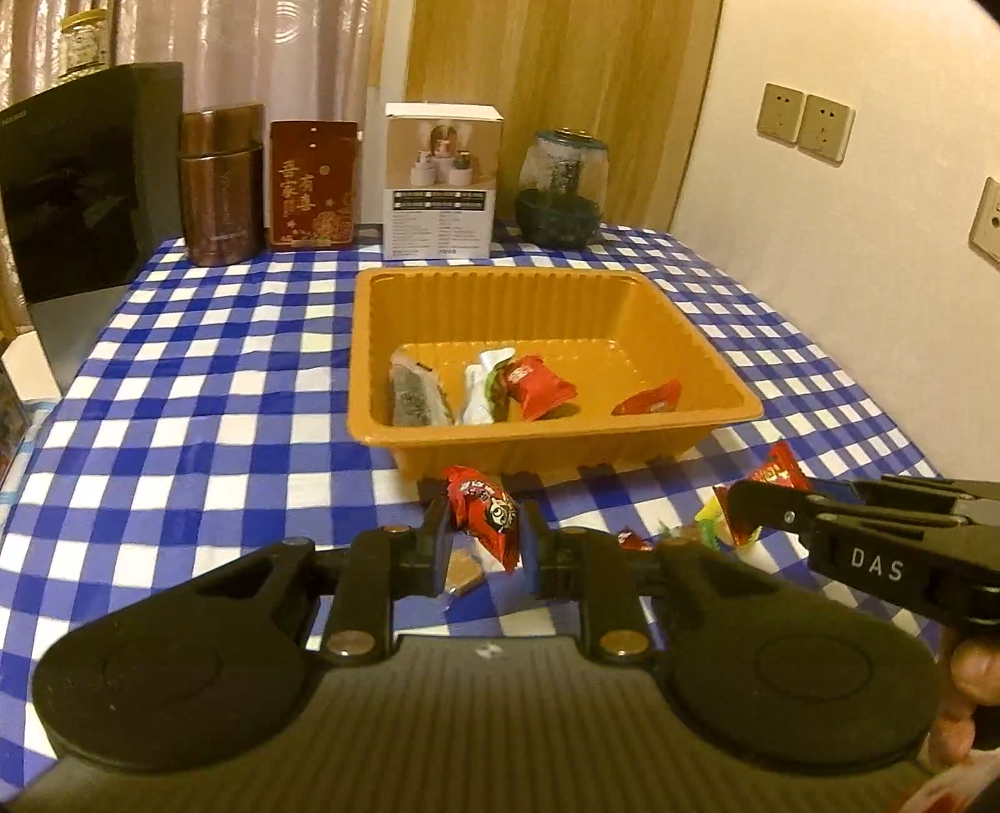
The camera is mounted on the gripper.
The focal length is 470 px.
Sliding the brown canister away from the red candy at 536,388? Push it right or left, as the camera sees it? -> Left.
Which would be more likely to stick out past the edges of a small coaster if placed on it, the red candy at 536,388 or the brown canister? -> The brown canister.
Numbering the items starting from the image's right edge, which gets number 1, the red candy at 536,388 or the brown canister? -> The red candy.
